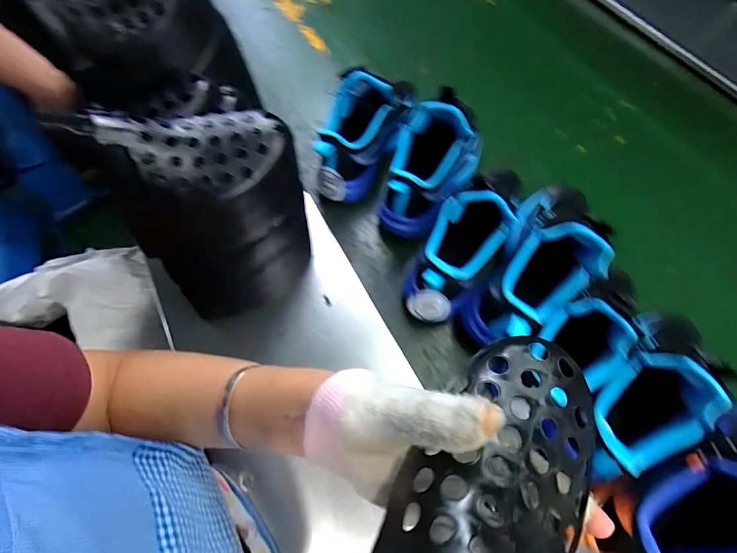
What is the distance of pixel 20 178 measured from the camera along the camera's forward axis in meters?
1.17

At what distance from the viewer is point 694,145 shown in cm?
65.0

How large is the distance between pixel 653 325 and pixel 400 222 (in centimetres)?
33.0

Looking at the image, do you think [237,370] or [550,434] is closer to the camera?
[550,434]

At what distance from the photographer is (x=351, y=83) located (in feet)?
1.59

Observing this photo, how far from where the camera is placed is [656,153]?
64.6cm

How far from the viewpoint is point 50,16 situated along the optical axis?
346 mm

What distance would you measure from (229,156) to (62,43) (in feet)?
0.73

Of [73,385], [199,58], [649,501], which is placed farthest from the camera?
[199,58]

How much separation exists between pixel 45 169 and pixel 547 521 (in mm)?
1518

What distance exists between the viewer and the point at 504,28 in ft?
2.77

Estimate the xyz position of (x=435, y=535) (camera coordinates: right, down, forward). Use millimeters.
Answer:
(24, 93, 132)

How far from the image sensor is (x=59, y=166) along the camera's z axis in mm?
1126

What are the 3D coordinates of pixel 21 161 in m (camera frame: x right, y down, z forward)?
(-1.061, -0.353, 1.128)

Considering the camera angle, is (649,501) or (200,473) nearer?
(200,473)

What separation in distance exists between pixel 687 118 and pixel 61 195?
167.3cm

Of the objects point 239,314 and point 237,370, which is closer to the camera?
point 237,370

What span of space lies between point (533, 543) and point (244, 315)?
38.1 centimetres

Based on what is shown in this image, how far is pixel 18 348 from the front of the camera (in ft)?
0.80

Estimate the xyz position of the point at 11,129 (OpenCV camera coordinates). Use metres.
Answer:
(-1.036, -0.427, 1.070)

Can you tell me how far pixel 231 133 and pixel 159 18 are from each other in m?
0.17

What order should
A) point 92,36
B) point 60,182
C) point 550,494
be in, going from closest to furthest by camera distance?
1. point 550,494
2. point 92,36
3. point 60,182

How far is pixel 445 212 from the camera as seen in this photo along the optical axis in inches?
16.68
